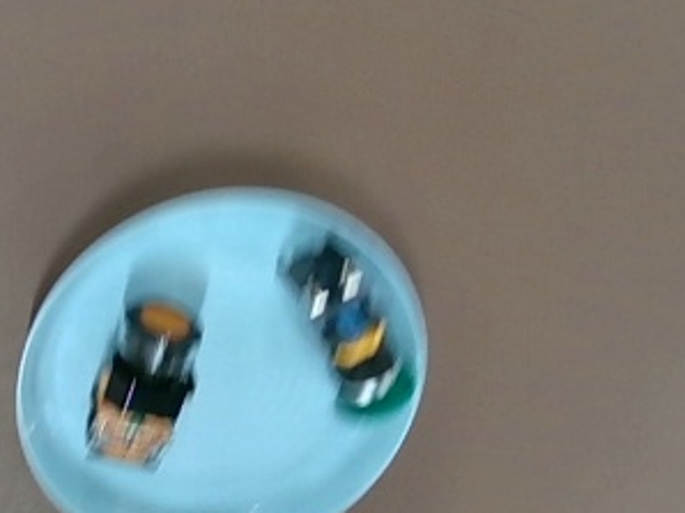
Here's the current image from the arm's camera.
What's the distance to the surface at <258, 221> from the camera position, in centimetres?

Roughly 37.9 centimetres from the viewpoint.

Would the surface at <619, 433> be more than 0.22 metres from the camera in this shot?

yes

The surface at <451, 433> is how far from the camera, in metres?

About 0.461 metres.

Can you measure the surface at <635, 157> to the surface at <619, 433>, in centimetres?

I get 15.3 centimetres.

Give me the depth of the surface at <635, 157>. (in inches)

The camera is 17.0 inches from the surface at <635, 157>.

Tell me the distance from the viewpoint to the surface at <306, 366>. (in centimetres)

41.7 centimetres or so.

